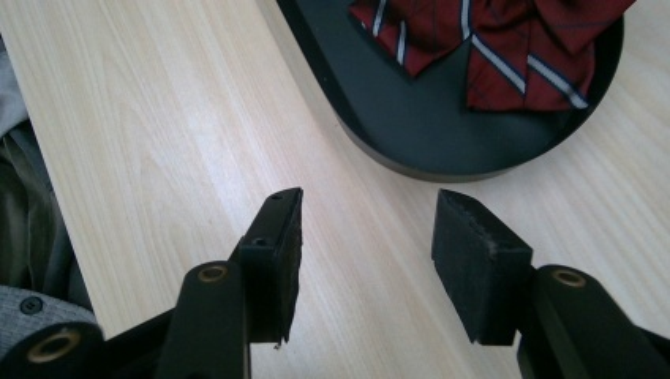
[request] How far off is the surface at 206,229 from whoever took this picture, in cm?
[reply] 21.5 centimeters
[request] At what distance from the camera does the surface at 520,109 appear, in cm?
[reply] 19.2 centimeters
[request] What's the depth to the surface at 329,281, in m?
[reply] 0.200 meters
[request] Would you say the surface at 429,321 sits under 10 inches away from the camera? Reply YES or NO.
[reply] YES
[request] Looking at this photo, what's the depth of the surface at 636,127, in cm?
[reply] 18.7 centimeters
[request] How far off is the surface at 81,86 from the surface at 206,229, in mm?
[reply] 144 millimeters
